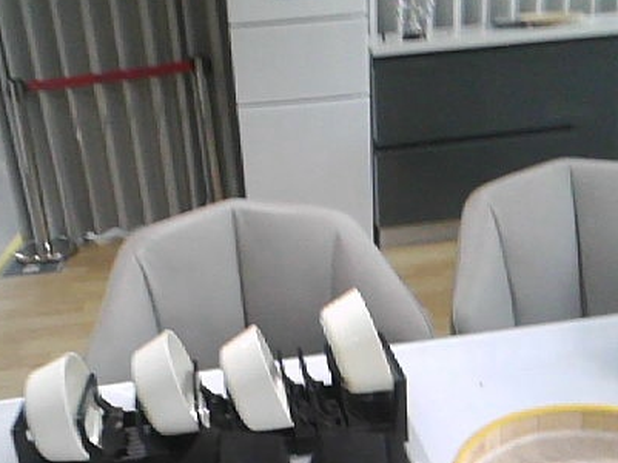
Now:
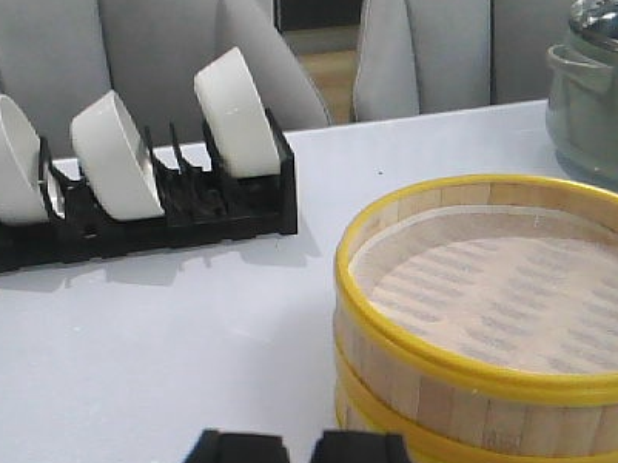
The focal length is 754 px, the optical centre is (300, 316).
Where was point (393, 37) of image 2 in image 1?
[487, 259]
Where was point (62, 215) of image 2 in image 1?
[207, 425]
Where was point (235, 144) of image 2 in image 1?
[354, 367]
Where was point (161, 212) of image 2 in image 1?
[290, 424]
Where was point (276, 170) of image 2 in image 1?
[390, 388]
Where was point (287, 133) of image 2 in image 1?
[396, 349]
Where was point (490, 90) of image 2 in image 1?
[581, 298]
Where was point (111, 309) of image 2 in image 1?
out of view
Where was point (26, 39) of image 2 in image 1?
[177, 272]
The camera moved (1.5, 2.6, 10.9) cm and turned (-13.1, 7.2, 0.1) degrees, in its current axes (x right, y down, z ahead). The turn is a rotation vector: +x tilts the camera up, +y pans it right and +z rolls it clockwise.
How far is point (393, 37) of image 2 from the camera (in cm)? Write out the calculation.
Match in image 1: (487, 259)
Lens distortion: small
Without the rotation = (487, 259) rotated by (13.1, -7.2, -0.1) degrees = (394, 82)
Shift in y = 82 − 37 = 45 px
Pixels from centre = 82 − 316 = -234 px
Depth = (focal length × move down − pixels from centre × move ahead) ÷ shift = (754 × 2.6 − (-234) × 10.9) ÷ 45 = (1960.4 − (-2550.6)) ÷ 45 = 4511 ÷ 45 = 100.2 cm
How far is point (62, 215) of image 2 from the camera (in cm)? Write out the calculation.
Match in image 1: (207, 425)
Lens distortion: small
Without the rotation = (207, 425) rotated by (13.1, -7.2, -0.1) degrees = (109, 252)
Shift in x = 109 − 62 = 47 px
Pixels from centre = 109 − 300 = -191 px
Depth = (focal length × move right − pixels from centre × move ahead) ÷ shift = (754 × 1.5 − (-191) × 10.9) ÷ 47 = (1131 − (-2081.9)) ÷ 47 = 3212.9 ÷ 47 = 68.4 cm
